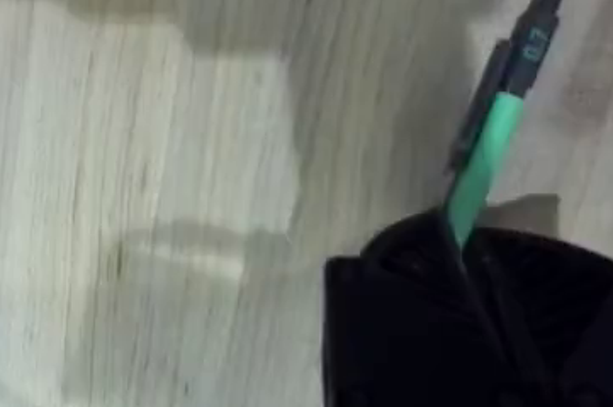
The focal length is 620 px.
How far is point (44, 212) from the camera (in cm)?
20.0
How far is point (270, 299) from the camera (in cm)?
21.1
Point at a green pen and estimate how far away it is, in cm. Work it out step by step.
Pixel: (517, 56)
Edges: (472, 104), (516, 121)
Apparent size = √((516 - 472)² + (121 - 104)²) = 47 px
Physical size ≈ 1.5 cm
Distance = focal length × physical size / apparent size = 620 × 1.5 / 47 = 19.8 cm
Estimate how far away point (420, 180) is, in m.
0.205
